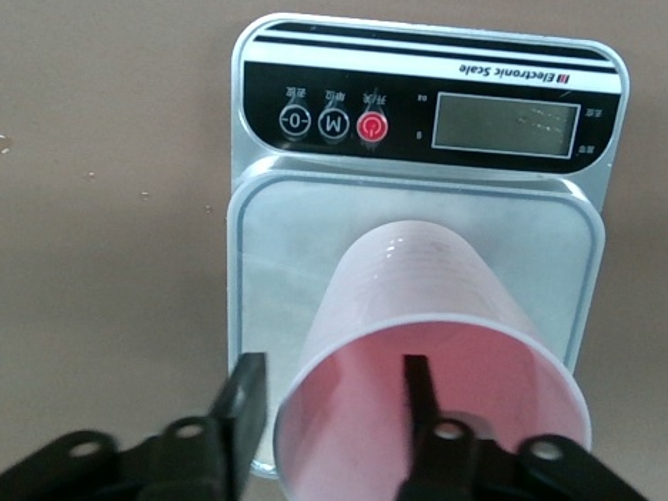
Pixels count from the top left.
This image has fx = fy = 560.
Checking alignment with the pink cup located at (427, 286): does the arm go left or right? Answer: right
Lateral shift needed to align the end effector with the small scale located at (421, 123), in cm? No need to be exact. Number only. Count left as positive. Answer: -3
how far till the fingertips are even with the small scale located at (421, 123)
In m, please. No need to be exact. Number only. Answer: 0.05
